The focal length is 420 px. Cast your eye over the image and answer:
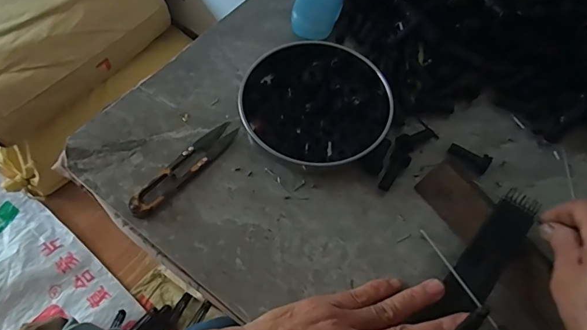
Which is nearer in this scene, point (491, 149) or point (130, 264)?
point (491, 149)

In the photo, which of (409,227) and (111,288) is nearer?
(409,227)

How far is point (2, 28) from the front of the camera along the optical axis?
1.041m

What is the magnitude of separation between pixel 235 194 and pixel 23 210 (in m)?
1.076

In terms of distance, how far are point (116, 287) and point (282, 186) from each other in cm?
89.4

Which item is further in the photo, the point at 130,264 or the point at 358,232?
the point at 130,264

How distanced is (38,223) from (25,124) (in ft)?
0.982

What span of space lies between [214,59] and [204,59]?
11 mm

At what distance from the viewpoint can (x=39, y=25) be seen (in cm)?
105.4

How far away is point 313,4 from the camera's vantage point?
1.518 ft

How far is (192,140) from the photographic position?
1.292 feet

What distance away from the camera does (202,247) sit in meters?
0.345

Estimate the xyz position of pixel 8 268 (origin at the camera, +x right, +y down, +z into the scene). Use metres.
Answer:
(-0.743, 0.269, 1.096)

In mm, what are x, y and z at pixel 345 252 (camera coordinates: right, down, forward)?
(43, 73, 348)

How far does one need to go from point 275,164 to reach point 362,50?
0.169m

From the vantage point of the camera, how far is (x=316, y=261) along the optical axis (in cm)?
34.4

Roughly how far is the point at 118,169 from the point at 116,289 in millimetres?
836

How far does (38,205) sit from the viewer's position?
117.0 cm

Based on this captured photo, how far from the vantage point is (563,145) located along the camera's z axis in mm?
414

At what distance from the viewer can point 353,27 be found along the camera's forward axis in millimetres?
468

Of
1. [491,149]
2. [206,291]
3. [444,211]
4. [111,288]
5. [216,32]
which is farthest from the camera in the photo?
[111,288]

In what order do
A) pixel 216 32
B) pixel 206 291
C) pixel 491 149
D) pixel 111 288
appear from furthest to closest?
pixel 111 288
pixel 216 32
pixel 491 149
pixel 206 291

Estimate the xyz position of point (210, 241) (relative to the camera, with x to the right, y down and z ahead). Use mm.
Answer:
(-69, 63, 347)
